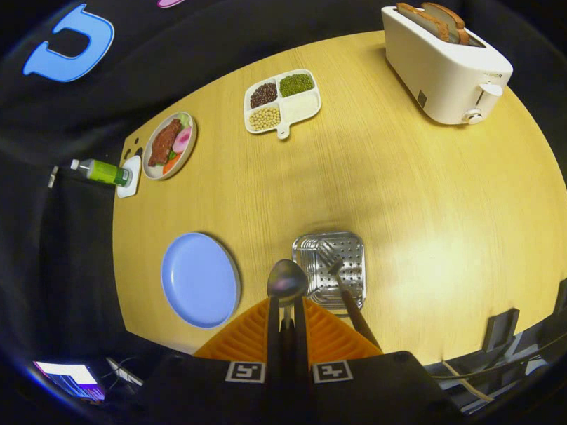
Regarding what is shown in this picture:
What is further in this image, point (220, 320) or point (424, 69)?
point (220, 320)

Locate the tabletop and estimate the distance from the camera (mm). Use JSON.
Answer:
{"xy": [452, 217], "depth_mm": 242}

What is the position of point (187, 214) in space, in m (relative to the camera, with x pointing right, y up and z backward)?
(-0.211, -0.006, -0.473)

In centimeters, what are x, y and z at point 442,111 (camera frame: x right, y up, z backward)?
(21.3, 15.6, -22.6)

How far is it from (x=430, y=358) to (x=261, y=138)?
1.712ft

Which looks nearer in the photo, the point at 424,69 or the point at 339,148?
the point at 424,69

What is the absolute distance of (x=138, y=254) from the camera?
53.7 cm

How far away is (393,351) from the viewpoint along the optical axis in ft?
0.786

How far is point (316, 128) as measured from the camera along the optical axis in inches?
14.59

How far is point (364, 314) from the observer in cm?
27.4

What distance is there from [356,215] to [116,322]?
115.9 cm

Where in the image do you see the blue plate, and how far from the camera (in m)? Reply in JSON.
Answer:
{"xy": [199, 279], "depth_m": 0.414}

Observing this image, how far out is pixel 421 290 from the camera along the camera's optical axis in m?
0.244

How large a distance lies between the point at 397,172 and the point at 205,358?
1.053ft

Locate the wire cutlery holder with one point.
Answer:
[330, 277]

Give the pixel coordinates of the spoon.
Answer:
(287, 280)

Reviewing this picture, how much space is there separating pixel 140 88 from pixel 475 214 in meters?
0.920

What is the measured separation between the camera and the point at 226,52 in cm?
48.1

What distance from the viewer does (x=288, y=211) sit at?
1.190ft

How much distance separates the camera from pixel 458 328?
0.662ft

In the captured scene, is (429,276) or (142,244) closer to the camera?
(429,276)
